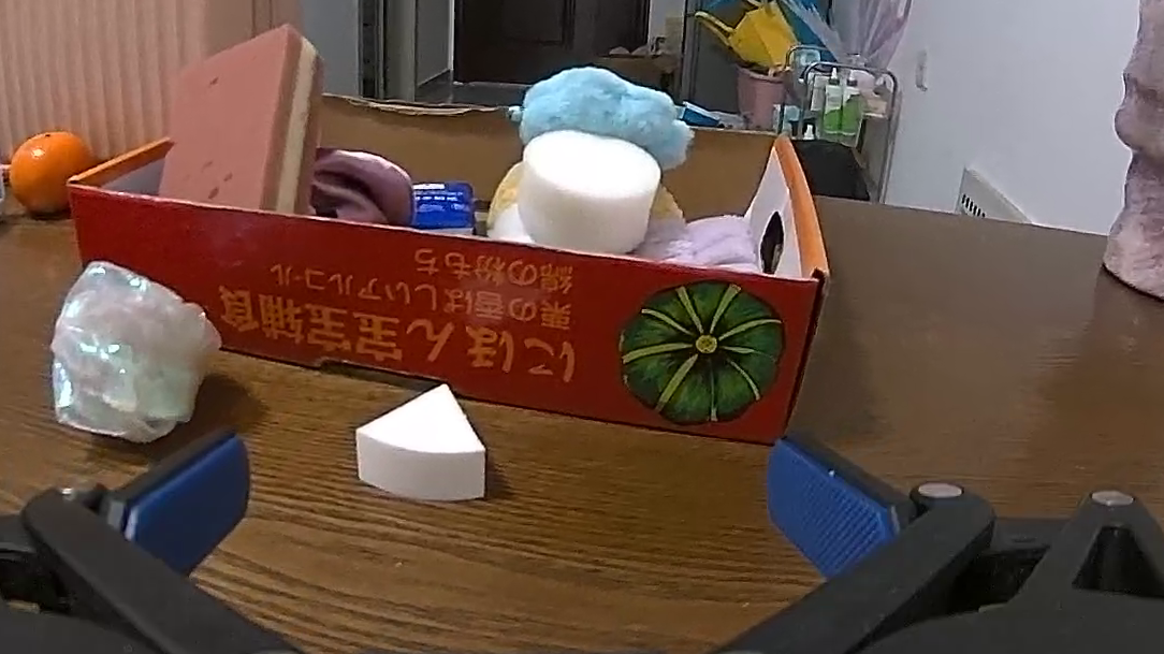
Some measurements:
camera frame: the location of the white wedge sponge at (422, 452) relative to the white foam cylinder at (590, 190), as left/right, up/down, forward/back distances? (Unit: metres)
left: 0.061, then down: 0.090, then back: 0.080
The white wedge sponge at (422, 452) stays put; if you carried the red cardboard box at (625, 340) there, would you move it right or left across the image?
left
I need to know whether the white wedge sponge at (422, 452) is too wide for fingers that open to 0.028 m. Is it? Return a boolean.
true
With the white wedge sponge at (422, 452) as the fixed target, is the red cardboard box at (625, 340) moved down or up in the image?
down
